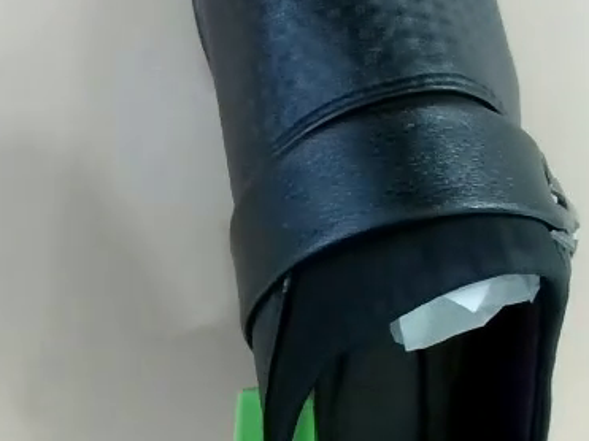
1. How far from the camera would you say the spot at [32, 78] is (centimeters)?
approximately 17.4 centimeters
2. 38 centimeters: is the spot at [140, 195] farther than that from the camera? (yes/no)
no
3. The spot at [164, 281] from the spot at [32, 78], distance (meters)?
approximately 0.083 meters
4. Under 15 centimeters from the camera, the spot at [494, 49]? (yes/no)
yes
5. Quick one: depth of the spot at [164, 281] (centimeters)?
approximately 19.4 centimeters
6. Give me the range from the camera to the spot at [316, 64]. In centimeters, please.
approximately 11.3 centimeters
